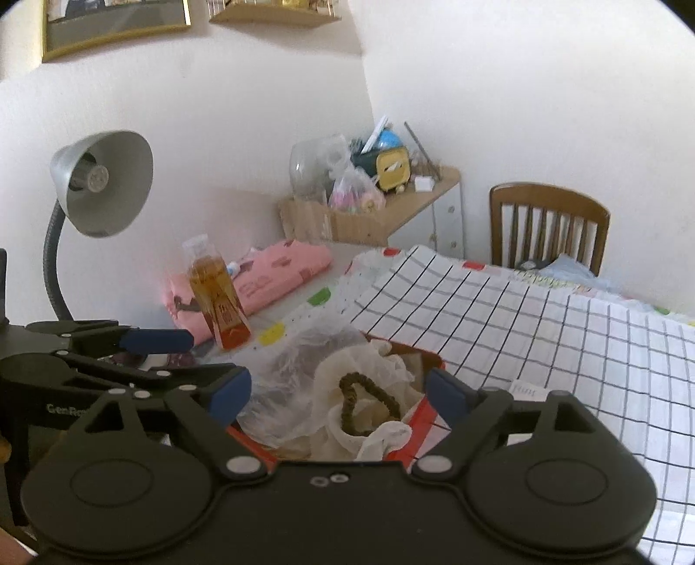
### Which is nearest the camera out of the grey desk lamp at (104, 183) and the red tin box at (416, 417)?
the red tin box

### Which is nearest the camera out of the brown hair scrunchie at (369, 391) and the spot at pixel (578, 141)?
the brown hair scrunchie at (369, 391)

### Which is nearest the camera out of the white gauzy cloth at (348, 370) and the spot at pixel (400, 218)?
the white gauzy cloth at (348, 370)

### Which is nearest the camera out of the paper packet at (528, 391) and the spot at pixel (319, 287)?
the paper packet at (528, 391)

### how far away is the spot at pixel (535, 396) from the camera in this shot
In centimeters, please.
about 29.4 cm

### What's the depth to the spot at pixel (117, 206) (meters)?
about 0.346 m

